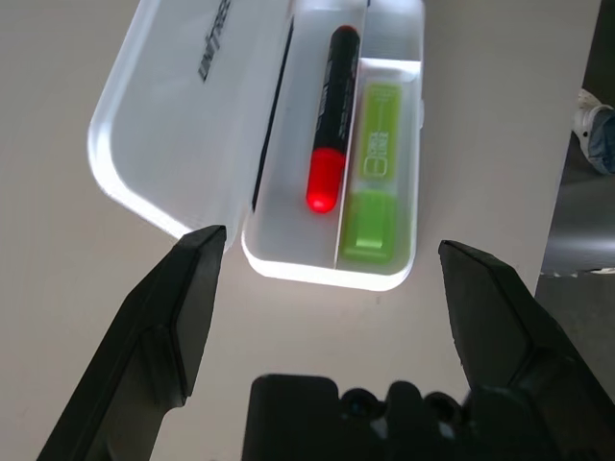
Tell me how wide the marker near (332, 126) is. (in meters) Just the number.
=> 0.018
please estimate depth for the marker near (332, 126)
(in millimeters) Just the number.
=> 203
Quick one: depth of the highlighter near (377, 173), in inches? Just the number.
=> 7.8
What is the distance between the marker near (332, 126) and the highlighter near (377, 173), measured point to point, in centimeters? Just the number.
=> 3.6
